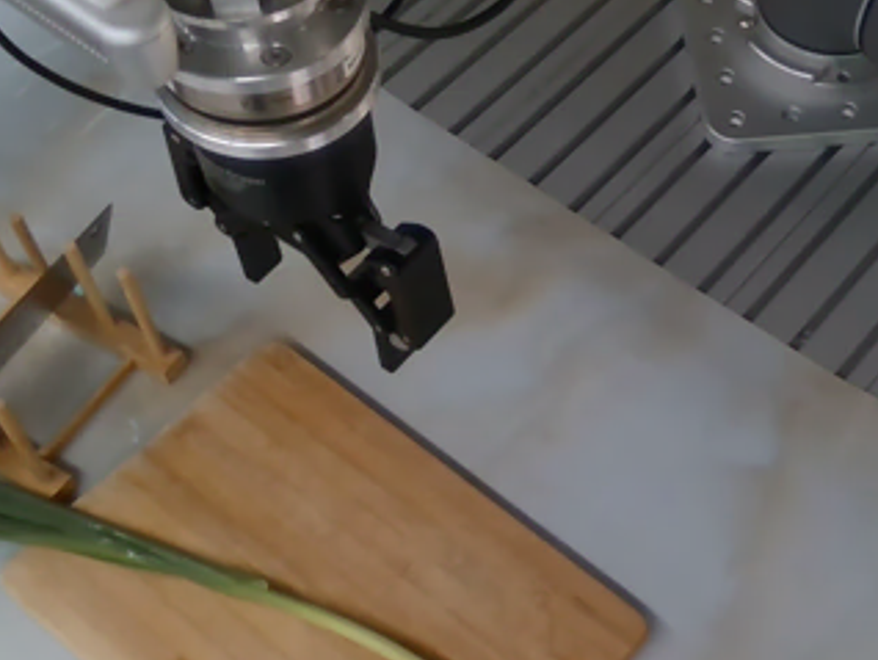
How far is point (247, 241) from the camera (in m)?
0.633
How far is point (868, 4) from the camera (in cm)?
90.8
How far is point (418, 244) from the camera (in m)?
0.545
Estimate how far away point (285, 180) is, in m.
0.511
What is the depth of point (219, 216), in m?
0.617
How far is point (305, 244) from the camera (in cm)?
55.9
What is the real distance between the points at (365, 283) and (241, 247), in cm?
9.1
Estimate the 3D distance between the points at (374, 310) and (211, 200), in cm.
11.1
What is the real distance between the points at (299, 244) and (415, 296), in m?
0.057
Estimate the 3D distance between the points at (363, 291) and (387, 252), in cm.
4.5
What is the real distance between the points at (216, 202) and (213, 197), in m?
0.003
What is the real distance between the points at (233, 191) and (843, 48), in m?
0.614
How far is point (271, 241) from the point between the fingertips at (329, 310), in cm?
4.6
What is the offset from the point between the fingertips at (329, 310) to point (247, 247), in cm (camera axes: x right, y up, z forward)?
-3.9, 3.0, -1.3
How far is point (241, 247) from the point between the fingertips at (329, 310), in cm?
5.3
